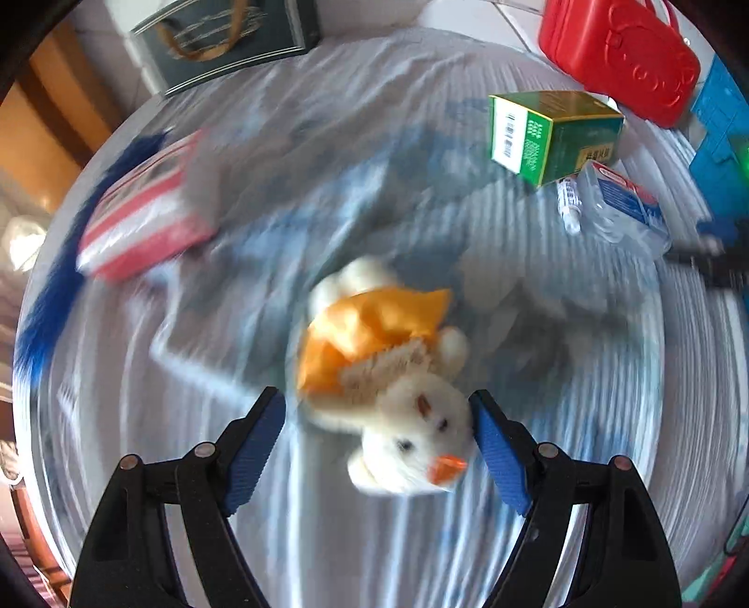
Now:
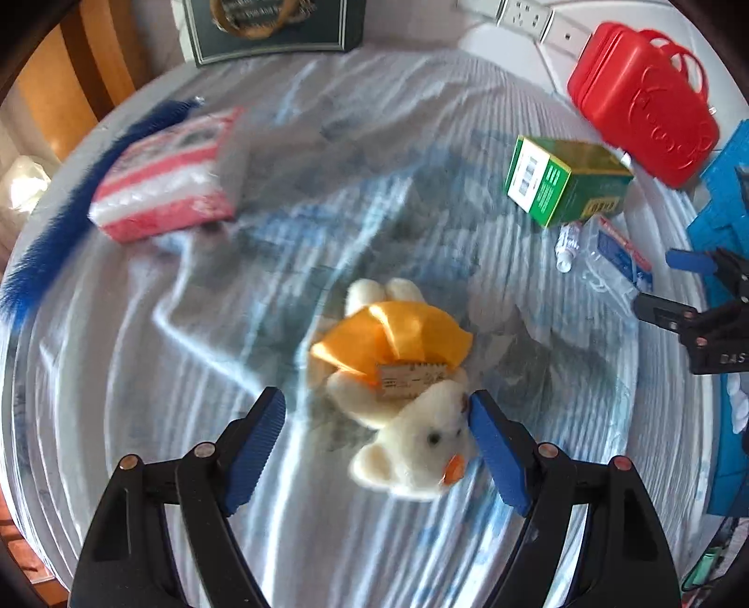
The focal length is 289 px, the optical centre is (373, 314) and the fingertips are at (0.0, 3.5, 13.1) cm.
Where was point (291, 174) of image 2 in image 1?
[263, 184]
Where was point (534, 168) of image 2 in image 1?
[513, 124]
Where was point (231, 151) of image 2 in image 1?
[195, 174]
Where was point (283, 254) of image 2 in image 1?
[266, 266]
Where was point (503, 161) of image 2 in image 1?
[484, 127]
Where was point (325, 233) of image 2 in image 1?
[304, 236]
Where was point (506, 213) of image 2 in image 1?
[495, 179]
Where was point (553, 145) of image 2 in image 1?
[530, 98]
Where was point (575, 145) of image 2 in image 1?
[555, 95]
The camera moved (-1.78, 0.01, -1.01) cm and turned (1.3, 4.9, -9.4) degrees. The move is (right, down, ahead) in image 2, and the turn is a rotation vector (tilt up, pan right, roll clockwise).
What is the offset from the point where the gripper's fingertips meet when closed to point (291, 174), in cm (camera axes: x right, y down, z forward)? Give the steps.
Match in image 1: (263, 184)
Lens distortion: significant, but it mostly cancels in the depth
Without the rotation = (263, 184) rotated by (-1.3, -4.9, 9.4) degrees = (258, 169)
Disparity in x = 258 - 291 = -33 px
Pixels from centre = 258 - 373 = -115 px
Depth = (focal length * move right - pixels from centre * move ahead) / disparity = (289 * (-1.78) - (-115) * (-1.01)) / (-33) = (-514.42 - 116.15) / (-33) = -630.57 / (-33) = 19.1 cm
Right of the camera: about -6.1 cm
Down from the camera: about -10.4 cm
Offset = (right, down, depth) - fingertips = (-6.1, -10.4, 19.1) - (0.0, 3.5, 13.1) = (-6.1, -13.9, 6.0) cm
Between the fingers? no
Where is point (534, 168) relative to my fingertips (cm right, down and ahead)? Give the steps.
Match in image 1: (513, 124)
Lens distortion: significant, but it mostly cancels in the depth
Without the rotation = (513, 124) rotated by (-1.3, -4.9, 9.4) degrees = (509, 163)
Disparity in x = 509 - 534 = -25 px
Pixels from centre = 509 - 373 = 136 px
Depth = (focal length * move right - pixels from centre * move ahead) / disparity = (289 * (-1.78) - 136 * (-1.01)) / (-25) = (-514.42 - (-137.36)) / (-25) = -377.06 / (-25) = 15.1 cm
Right of the camera: about 10.7 cm
Down from the camera: about -9.7 cm
Offset = (right, down, depth) - fingertips = (10.7, -9.7, 15.1) - (0.0, 3.5, 13.1) = (10.7, -13.2, 2.0) cm
Between the fingers? no
